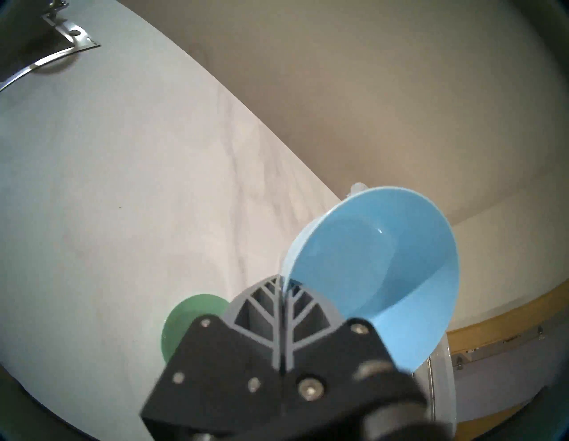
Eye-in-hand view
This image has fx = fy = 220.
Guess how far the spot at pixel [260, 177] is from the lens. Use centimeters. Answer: 58.5
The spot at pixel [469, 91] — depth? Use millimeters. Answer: 709
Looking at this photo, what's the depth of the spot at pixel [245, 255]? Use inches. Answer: 16.9
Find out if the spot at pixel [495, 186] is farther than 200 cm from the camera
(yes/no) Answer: no
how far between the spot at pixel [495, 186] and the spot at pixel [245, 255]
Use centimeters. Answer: 132.1
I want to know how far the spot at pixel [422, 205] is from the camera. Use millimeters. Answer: 149
